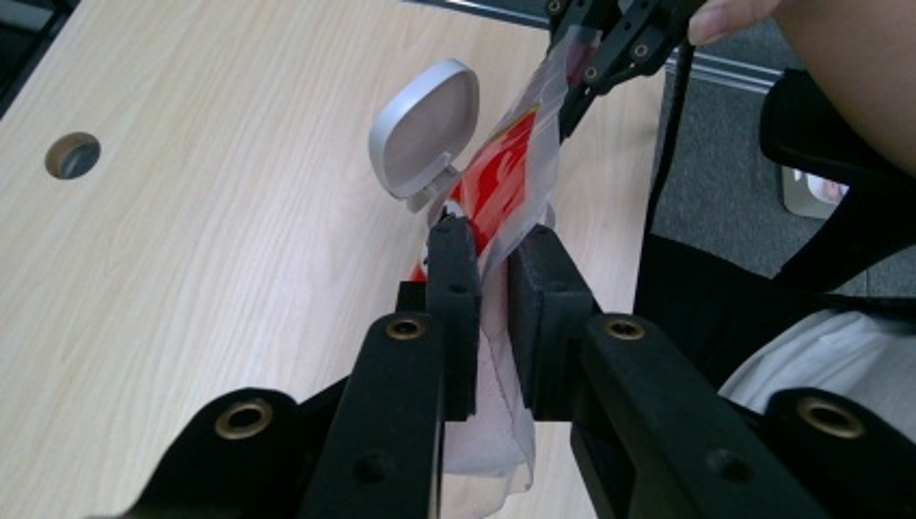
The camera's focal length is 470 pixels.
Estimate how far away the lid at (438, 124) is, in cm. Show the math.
Real span ≈ 7.5 cm
Endpoints: (380, 183), (476, 87)
Apparent span = sqrt((476 - 380)^2 + (183 - 87)^2) = 136 px
Distance from the camera = focal length * real span / apparent span = 470 * 7.5 / 136 = 25.9 cm
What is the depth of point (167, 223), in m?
0.404
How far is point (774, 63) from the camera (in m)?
1.189
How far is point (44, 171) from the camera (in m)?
0.422
